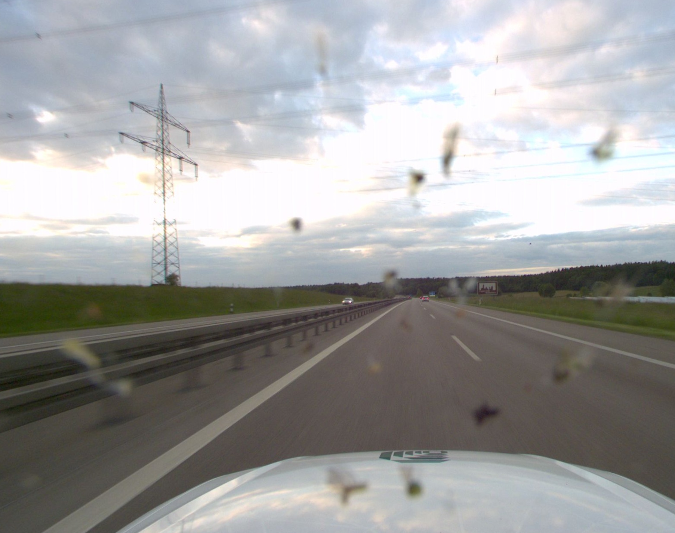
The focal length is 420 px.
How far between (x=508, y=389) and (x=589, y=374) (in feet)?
7.02

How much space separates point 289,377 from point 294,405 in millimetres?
2219

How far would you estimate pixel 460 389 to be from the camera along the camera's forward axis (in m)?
6.33

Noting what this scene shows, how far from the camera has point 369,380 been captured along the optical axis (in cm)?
739

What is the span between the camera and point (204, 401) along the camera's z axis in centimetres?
673

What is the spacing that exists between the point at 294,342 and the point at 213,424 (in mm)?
10089

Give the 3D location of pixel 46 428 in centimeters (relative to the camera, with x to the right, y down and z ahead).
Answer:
(-374, 212, 611)

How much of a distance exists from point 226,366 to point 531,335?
34.5ft

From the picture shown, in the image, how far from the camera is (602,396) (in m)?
5.41

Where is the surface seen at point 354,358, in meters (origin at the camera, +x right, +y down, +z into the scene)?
(0.47, 2.21, 10.05)

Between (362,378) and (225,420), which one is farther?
(362,378)

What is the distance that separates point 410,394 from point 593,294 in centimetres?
3978

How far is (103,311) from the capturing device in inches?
1385

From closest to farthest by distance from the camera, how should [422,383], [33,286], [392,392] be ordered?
1. [392,392]
2. [422,383]
3. [33,286]

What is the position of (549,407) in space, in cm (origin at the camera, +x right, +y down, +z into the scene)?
(279, 183, 500)

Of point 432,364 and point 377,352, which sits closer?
point 432,364

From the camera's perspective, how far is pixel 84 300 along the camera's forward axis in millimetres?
36620

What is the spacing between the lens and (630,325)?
16.2 m

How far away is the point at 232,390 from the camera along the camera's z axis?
7.34m

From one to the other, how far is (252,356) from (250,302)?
2066 inches

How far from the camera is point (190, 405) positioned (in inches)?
258

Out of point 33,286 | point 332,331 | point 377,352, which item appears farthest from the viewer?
point 33,286

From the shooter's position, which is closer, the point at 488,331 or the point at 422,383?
the point at 422,383
